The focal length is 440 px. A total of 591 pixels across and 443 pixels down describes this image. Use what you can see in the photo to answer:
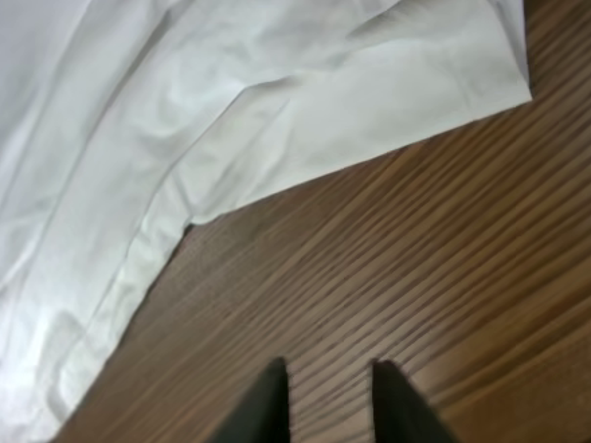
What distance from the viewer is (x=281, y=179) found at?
22.5 cm

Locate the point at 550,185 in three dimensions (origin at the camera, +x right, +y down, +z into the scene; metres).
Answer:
(0.124, -0.017, 0.201)

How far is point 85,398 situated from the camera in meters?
0.321

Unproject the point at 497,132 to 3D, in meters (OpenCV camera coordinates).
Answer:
(0.095, -0.042, 0.196)

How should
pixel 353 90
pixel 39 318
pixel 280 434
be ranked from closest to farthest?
1. pixel 280 434
2. pixel 353 90
3. pixel 39 318

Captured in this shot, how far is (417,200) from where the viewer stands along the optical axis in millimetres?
217

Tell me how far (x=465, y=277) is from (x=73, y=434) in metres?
0.307

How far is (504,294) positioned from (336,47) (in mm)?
157

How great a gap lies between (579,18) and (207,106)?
16.9cm

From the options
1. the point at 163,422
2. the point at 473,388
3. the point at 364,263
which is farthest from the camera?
the point at 163,422

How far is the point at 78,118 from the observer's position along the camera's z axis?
0.766 ft

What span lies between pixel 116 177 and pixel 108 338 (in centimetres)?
11.3

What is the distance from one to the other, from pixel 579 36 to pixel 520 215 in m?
0.085

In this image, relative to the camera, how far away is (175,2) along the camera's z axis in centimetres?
20.0

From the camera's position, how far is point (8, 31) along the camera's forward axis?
22.2 centimetres

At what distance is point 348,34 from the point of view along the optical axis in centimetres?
16.8

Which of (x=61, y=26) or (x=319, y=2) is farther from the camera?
(x=61, y=26)

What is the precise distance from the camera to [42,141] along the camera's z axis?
0.798 feet

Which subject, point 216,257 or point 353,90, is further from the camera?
point 216,257

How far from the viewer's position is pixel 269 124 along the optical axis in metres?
0.213

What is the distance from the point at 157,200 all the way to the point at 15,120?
83 mm

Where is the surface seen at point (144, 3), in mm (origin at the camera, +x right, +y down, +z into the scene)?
(-68, -99, 203)

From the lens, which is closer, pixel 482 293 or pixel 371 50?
pixel 371 50
